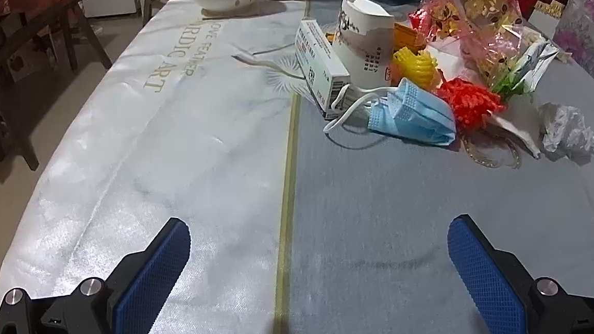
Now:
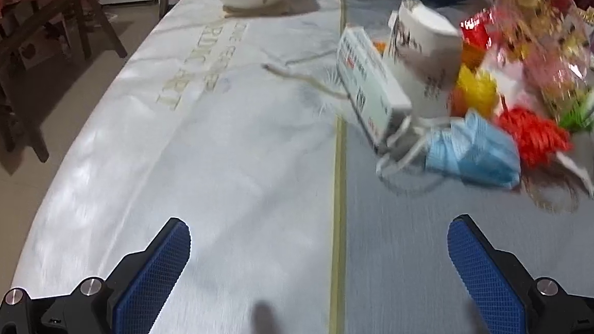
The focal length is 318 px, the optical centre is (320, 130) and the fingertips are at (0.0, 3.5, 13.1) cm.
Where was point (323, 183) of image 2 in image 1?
[279, 141]
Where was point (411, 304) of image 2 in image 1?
[350, 234]
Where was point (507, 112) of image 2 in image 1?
[445, 83]
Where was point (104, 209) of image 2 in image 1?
[99, 168]
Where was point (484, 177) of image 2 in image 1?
[422, 137]
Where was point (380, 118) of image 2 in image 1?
[325, 88]
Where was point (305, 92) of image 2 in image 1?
[268, 75]
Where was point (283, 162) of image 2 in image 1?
[246, 126]
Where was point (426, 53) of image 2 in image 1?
[363, 33]
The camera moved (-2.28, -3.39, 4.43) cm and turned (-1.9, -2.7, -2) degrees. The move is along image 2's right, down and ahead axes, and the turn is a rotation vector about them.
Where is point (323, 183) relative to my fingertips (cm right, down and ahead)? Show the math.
In image 1: (279, 141)
Lens distortion: small
With the camera's turn undone = (279, 141) rotated by (1.9, 2.7, 2) degrees = (294, 129)
Parallax in y = 129 - 183 = -54 px
Pixels from centre = 129 - 130 = -1 px
Depth = (focal length * move down - pixels from centre * move ahead) / parallax = (318 * (-3.39) - (-1) * 4.43) / (-54) = (-1078.02 - (-4.43)) / (-54) = -1073.59 / (-54) = 19.9 cm
Right of the camera = (x - centre x) * depth / focal length = (323 - 320) * 19.9 / 318 = 0.2 cm
Down from the camera = (y - centre y) * depth / focal length = (183 - 130) * 19.9 / 318 = 3.3 cm
Offset = (right, down, depth) - fingertips = (0.2, 3.3, 19.9) - (0.0, 3.5, 13.1) = (0.2, -0.2, 6.8) cm
Between the fingers? no
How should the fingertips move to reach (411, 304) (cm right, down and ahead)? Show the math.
In image 1: (350, 234)
Lens distortion: too large to triangulate
Estimated depth ≈ 14.6 cm
Right of the camera ≈ 4.8 cm
Down from the camera ≈ 9.2 cm
Offset = (right, down, depth) - fingertips = (4.8, 9.2, 14.6) - (0.0, 3.5, 13.1) = (4.8, 5.7, 1.5) cm
Between the fingers? no
